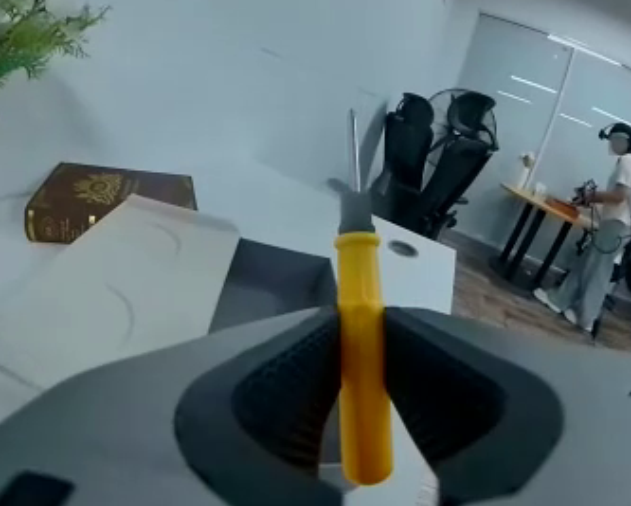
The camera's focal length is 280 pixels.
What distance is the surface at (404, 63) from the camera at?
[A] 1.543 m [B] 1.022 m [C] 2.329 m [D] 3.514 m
A
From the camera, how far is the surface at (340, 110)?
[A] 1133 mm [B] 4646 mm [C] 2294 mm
A
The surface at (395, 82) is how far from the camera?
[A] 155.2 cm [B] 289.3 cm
A
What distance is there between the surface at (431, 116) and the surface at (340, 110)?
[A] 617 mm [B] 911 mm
A
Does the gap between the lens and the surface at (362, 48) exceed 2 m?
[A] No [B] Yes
A
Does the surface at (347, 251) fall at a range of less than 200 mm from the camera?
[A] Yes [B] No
A
